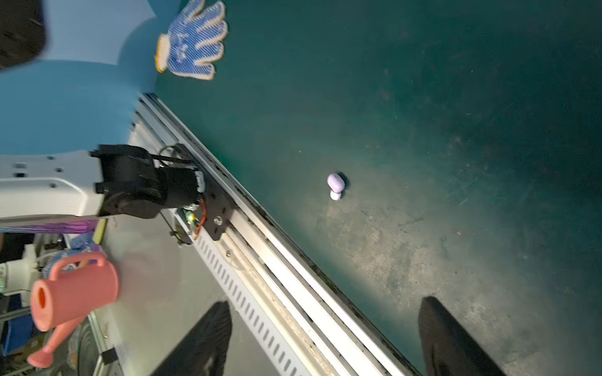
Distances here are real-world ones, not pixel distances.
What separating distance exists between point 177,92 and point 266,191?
1.023ft

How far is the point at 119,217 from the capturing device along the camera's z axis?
0.673 metres

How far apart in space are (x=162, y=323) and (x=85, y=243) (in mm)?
431

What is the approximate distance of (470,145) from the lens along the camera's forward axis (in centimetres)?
22.1

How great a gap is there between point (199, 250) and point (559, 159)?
0.476 metres

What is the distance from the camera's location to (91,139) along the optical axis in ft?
2.056

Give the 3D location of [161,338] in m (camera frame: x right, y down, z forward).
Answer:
(-0.262, 0.262, 0.539)

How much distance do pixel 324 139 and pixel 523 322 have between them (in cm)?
23.8

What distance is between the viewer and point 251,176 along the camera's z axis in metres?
0.392

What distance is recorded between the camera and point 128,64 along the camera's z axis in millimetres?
581

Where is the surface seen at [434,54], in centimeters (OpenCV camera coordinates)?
(13.0, -12.1, 23.6)

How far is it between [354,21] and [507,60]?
0.531ft

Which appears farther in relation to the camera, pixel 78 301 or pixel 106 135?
pixel 106 135

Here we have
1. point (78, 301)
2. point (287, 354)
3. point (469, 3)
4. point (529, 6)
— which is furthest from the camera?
point (78, 301)

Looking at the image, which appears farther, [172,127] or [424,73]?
[172,127]

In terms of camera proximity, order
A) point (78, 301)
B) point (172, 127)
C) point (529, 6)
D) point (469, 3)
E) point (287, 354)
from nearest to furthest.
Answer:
point (529, 6), point (469, 3), point (287, 354), point (172, 127), point (78, 301)

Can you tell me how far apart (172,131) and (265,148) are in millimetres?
268

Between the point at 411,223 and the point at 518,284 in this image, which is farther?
the point at 411,223

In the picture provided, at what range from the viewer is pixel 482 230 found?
0.217 m

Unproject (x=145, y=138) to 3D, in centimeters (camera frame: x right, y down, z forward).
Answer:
(-34.9, -10.7, 60.5)

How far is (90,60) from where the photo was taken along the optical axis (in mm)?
542

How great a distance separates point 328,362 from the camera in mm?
313

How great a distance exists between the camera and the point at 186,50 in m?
0.494
